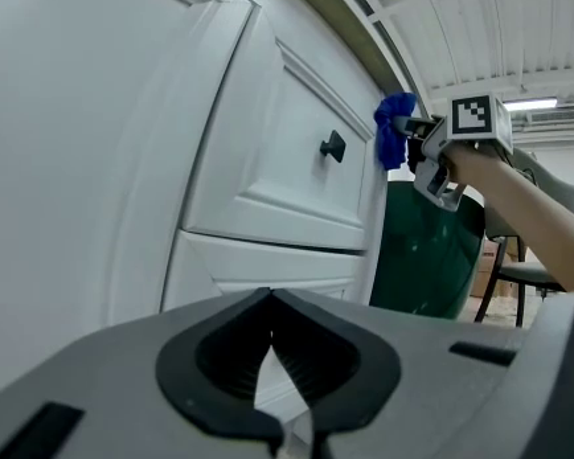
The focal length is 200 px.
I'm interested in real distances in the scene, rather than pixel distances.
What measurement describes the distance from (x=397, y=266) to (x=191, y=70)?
3.248ft

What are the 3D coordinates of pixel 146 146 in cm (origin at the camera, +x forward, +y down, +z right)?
(9.6, -4.8, -8.5)

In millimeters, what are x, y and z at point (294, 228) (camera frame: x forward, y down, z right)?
(193, -1, 7)

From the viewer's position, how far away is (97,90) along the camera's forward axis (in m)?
0.070

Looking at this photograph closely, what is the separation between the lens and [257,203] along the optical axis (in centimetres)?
15.9

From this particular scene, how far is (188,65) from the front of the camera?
0.100 meters

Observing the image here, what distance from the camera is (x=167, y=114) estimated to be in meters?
0.100

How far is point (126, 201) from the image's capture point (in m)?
0.095

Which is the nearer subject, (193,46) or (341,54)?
(193,46)

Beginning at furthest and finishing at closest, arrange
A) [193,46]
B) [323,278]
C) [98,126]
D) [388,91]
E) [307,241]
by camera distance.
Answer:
[388,91]
[323,278]
[307,241]
[193,46]
[98,126]

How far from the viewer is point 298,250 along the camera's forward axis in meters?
0.202

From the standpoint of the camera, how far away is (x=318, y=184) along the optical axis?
22.3cm

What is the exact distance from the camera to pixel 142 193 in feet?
0.328

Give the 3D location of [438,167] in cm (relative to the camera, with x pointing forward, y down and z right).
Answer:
(24.1, -8.0, 21.7)

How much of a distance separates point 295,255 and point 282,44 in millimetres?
215

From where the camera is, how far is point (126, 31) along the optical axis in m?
0.067

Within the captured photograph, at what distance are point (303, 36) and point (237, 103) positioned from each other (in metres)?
0.143

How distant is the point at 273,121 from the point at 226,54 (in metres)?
0.070

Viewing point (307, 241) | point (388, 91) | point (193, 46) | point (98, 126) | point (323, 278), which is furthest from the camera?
point (388, 91)

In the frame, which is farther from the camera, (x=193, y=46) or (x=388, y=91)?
(x=388, y=91)

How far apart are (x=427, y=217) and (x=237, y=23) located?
0.885 meters

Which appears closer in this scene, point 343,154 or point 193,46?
point 193,46
